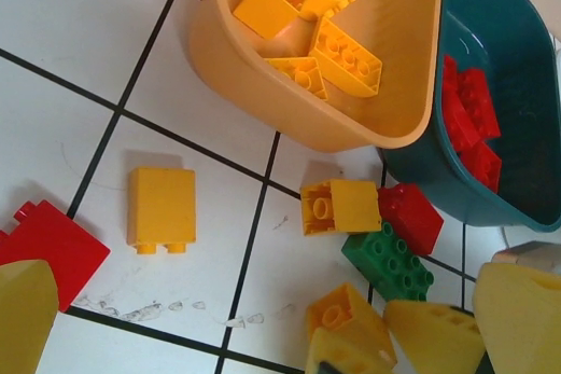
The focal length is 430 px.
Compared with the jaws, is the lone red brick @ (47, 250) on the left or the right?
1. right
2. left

2. left

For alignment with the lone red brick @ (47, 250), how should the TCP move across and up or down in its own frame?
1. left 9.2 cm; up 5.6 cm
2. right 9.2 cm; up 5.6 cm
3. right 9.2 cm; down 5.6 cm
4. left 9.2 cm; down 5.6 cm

4. left 9.2 cm; down 5.6 cm

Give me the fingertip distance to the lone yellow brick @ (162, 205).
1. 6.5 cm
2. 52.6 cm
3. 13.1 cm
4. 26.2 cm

3. 13.1 cm

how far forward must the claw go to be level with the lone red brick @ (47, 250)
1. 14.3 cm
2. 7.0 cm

2. 7.0 cm

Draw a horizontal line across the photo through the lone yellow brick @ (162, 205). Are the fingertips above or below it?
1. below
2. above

1. below

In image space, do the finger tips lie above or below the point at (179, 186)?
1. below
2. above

1. below

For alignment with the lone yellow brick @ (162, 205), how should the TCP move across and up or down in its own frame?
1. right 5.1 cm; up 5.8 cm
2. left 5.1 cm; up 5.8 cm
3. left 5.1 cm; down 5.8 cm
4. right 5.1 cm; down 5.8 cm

3. left 5.1 cm; down 5.8 cm

